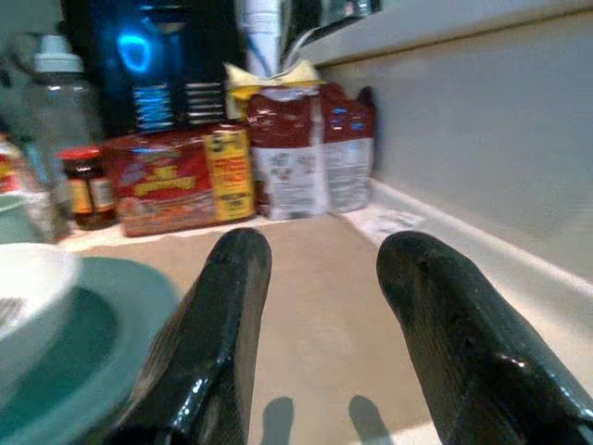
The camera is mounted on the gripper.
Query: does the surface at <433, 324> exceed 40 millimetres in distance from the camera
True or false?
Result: True
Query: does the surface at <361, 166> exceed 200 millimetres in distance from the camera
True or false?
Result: True
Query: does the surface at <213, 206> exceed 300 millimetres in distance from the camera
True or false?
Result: True
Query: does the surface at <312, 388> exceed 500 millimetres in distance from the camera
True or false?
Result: False
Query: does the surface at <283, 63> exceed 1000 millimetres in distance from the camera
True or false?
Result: False
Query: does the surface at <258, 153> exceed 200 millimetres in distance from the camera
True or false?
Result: True
